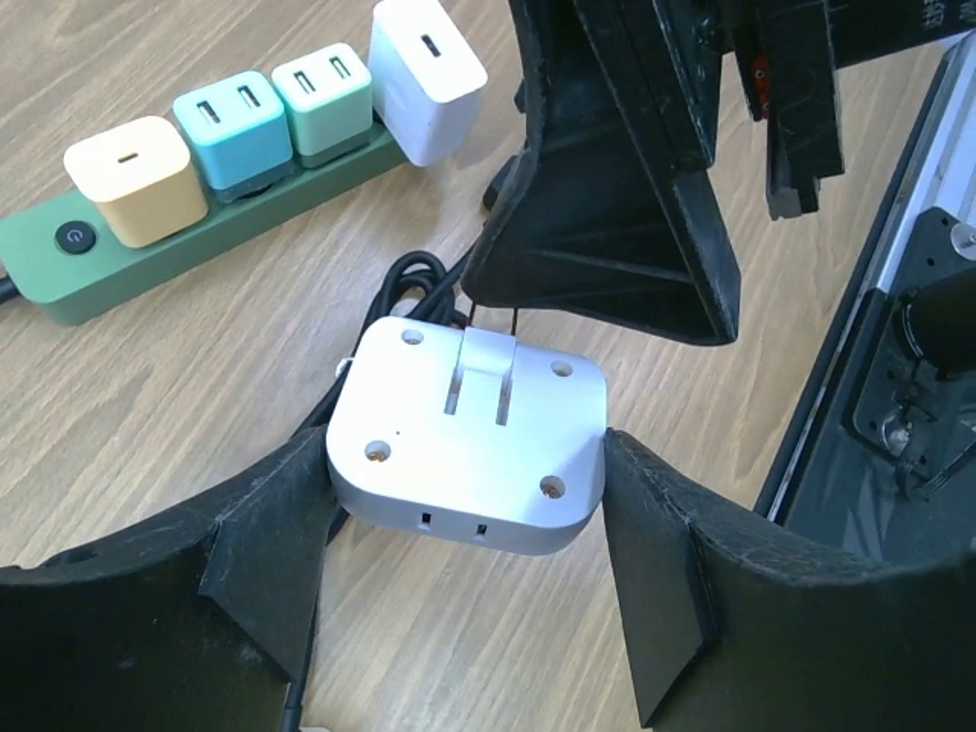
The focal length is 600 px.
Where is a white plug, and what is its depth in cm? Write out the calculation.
Pixel: (465, 433)
Opposite edges: (449, 539), (490, 331)
Span in pixels = √((490 - 449)² + (539 - 331)²) = 212 px
Physical span ≈ 5.3 cm
Depth = focal length · physical span / span in pixels = 600 · 5.3 / 212 = 15.0 cm
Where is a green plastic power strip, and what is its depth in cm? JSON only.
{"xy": [72, 285], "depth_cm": 26.0}
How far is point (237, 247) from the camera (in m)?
0.312
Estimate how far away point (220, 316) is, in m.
0.301
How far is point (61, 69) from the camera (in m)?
0.312
